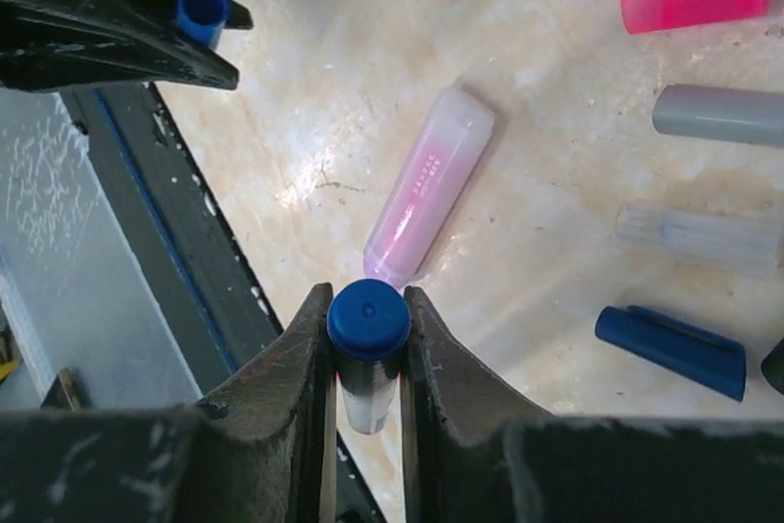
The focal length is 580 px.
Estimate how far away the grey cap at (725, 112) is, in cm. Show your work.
Real size ≈ 1.3 cm
Endpoints: (722, 139), (728, 88)
Apparent size = √((728 - 722)² + (139 - 88)²) = 51 px
Depth = focal length · real size / apparent size = 580 · 1.3 / 51 = 14.8 cm
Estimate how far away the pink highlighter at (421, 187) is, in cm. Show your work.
Real size ≈ 2.2 cm
Endpoints: (398, 176), (454, 203)
Apparent size = √((454 - 398)² + (203 - 176)²) = 62 px
Depth = focal length · real size / apparent size = 580 · 2.2 / 62 = 20.6 cm
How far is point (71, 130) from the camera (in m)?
0.446
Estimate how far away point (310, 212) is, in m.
0.276
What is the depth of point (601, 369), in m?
0.190
